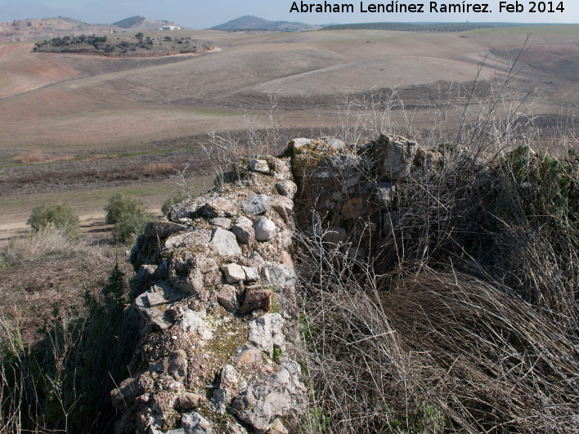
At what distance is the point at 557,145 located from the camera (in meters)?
4.37

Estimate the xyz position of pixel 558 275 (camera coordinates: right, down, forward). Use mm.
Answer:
(1683, 364, 2660)

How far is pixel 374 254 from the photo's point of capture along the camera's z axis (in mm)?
3991

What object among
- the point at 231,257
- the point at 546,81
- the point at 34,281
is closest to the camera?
the point at 231,257

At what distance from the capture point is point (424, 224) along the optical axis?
3.70 meters

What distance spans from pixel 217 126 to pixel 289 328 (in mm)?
31908

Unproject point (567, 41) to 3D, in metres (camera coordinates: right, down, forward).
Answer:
(41.23, -26.13, 63.10)

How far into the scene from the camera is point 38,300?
4.04m

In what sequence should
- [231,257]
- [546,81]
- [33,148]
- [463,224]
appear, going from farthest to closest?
1. [546,81]
2. [33,148]
3. [463,224]
4. [231,257]

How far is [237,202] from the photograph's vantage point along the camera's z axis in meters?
3.42

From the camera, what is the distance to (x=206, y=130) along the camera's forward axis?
32149 millimetres

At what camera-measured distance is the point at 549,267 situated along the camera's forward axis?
110 inches

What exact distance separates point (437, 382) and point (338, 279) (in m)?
0.77

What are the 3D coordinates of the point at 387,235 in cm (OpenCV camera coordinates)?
(91, 18, 394)

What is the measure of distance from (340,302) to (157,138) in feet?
104

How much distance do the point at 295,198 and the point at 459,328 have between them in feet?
6.65

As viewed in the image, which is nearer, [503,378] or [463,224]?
[503,378]

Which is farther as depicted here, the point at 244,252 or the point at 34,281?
the point at 34,281

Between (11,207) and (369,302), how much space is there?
18.5 m

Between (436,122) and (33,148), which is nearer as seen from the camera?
(436,122)

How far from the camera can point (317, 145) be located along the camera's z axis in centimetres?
432

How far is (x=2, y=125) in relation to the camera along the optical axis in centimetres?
3852

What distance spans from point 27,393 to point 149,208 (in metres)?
12.8
